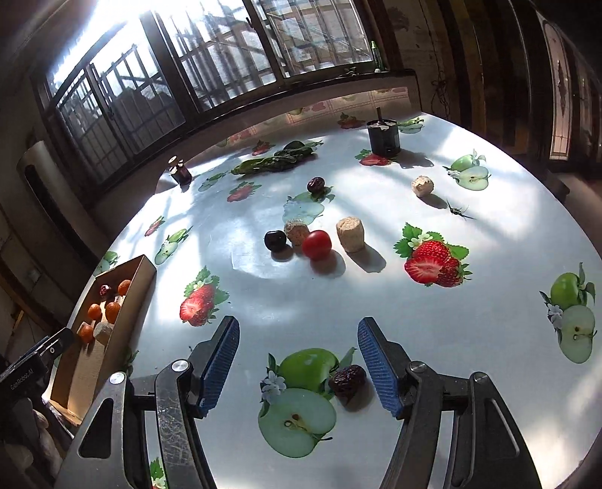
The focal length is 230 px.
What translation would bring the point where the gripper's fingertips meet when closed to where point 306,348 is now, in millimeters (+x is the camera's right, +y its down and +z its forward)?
(7, 38, 54)

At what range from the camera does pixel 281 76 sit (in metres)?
1.04

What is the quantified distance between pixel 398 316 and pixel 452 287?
0.06 meters

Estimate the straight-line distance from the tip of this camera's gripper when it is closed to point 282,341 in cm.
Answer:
7.6

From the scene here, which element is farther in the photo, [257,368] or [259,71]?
[259,71]

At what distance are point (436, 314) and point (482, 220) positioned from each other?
0.470 feet

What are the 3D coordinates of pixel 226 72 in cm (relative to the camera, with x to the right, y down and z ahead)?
(-44.0, -116.0, 102.8)

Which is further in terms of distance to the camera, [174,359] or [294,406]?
[174,359]

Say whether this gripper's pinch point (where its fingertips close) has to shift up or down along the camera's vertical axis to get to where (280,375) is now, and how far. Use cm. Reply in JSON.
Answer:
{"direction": "down", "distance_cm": 5.9}

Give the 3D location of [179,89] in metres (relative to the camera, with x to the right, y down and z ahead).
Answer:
(-0.774, -1.115, 1.057)

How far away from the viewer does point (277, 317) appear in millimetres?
215

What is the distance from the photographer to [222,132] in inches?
47.13

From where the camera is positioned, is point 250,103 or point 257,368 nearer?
point 257,368

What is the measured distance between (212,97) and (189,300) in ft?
4.81

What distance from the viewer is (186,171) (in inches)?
26.62

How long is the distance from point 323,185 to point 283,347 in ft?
0.83

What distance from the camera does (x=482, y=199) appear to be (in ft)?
0.73

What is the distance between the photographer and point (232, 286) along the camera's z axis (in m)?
0.26

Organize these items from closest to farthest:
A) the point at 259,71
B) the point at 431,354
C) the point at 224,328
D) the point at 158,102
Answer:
the point at 224,328 → the point at 431,354 → the point at 259,71 → the point at 158,102

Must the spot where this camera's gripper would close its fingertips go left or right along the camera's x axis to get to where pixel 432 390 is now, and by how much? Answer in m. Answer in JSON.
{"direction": "right", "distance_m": 0.043}

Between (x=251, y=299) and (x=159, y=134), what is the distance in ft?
5.91

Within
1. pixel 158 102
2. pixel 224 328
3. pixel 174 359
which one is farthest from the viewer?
pixel 158 102

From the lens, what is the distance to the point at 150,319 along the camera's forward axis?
0.27 m

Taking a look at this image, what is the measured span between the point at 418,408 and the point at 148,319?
1.096 feet

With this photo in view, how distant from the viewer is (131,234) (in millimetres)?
533

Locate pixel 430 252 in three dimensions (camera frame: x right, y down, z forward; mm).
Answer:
(135, -7, 205)

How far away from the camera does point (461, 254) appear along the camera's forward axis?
0.19 meters
